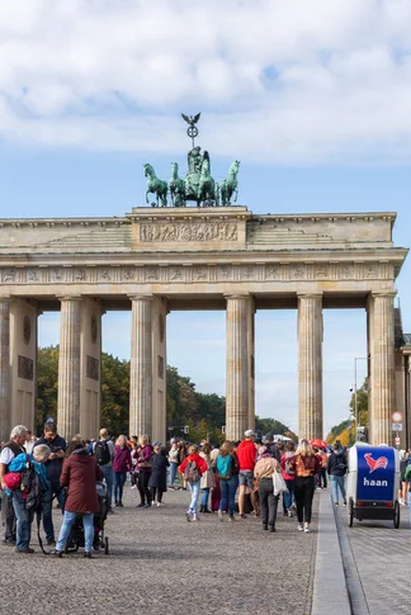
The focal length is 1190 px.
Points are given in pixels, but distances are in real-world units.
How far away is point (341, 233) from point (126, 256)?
14.4 meters

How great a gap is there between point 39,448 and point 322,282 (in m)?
57.7

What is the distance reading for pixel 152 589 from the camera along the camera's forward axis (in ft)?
52.0

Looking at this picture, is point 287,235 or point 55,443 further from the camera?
point 287,235

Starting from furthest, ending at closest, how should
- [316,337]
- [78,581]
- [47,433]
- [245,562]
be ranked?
[316,337] > [47,433] > [245,562] > [78,581]

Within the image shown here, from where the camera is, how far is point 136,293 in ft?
260

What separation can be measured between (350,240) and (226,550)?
5756cm

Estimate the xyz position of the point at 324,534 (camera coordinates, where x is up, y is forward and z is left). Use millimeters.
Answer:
(-5095, 26524, -2661)

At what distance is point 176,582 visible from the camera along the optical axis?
16647mm

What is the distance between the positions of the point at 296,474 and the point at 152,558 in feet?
29.4

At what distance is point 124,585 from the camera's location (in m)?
16.3

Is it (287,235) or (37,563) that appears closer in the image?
(37,563)

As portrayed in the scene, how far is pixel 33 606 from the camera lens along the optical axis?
45.8 feet

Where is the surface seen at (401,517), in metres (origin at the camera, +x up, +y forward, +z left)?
(-6.32, 35.46, -5.88)

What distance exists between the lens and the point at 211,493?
35.8 metres

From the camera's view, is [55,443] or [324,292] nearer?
[55,443]

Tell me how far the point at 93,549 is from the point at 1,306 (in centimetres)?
5978

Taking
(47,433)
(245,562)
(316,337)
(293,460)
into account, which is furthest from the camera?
(316,337)

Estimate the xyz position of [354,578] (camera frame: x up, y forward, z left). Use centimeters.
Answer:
(-420, 1830, -231)

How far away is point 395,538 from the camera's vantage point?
27107mm

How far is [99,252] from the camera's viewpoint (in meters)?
79.1

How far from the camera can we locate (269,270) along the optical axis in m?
78.8

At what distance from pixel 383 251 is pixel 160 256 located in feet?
48.1
